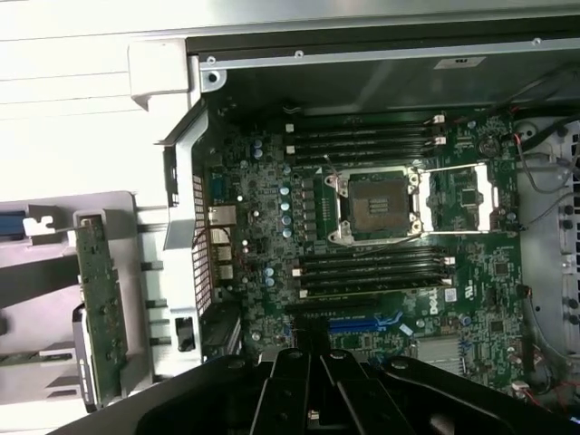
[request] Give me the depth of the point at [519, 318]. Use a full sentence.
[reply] The z-distance from the camera to the point at [519, 318] is 14.1 in.
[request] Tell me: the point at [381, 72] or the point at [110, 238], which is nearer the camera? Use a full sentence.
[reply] Between the point at [381, 72] and the point at [110, 238], the lens is nearest to the point at [381, 72].
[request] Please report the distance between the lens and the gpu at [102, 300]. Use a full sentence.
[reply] The camera is separated from the gpu at [102, 300] by 12.3 in.
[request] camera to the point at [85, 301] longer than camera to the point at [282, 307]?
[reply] No
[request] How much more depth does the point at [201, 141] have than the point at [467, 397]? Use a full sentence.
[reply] The depth gap between the point at [467, 397] and the farther point at [201, 141] is 5.8 in.
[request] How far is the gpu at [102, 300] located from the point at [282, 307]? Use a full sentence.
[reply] The gpu at [102, 300] and the point at [282, 307] sit about 6.4 in from each other.
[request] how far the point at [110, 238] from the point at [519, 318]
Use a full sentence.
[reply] As the crow flies, the point at [110, 238] to the point at [519, 318] is 16.1 in.
